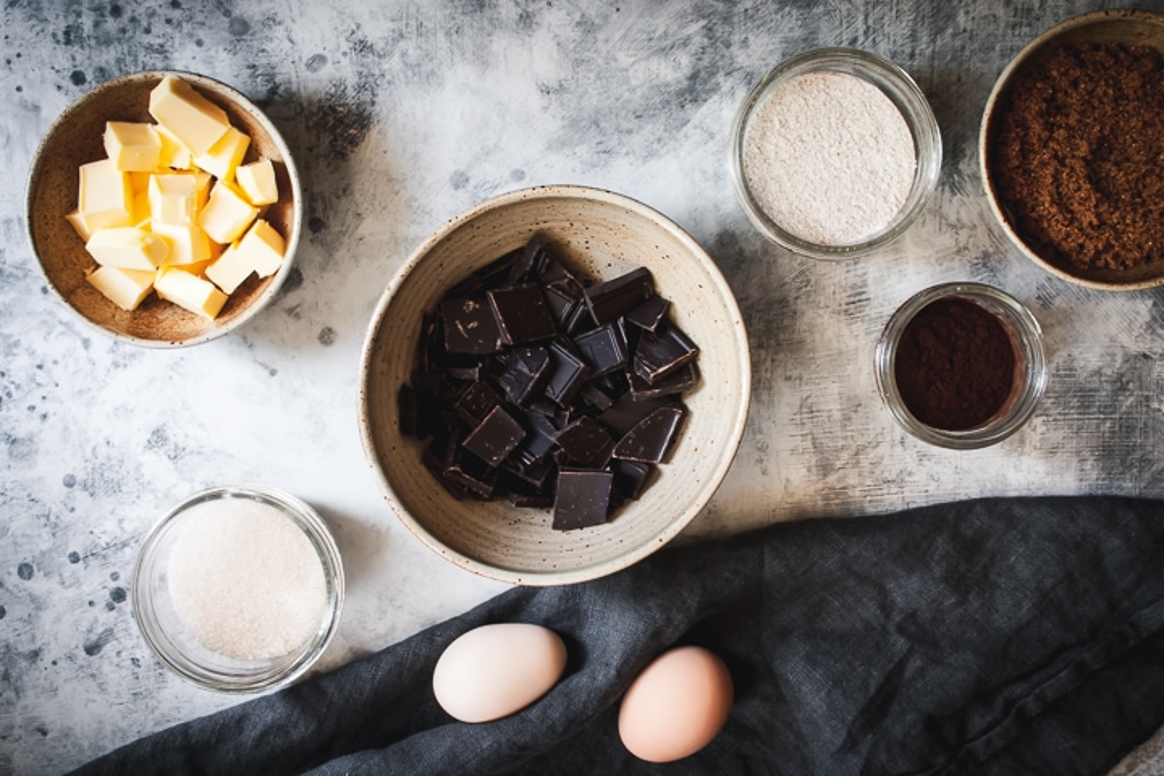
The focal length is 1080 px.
How far does the glass bowl located at (894, 94) sit from the bowl of chocolate chunks located at (555, 387)?
a) 410 millimetres
b) 848 millimetres
c) 198 millimetres
Answer:
c
Give me the range from the camera to the speckled ceramic bowl located at (600, 257).
a) 476 millimetres
b) 279 millimetres
Answer:
a
I'd like to know the distance between the speckled ceramic bowl located at (600, 257) and pixel (62, 41).
a) 24 millimetres
b) 260 millimetres
c) 118 millimetres
d) 54 millimetres
Answer:
b
depth from camera for pixel (96, 442)
a) 500 millimetres
b) 321 millimetres
Answer:
a
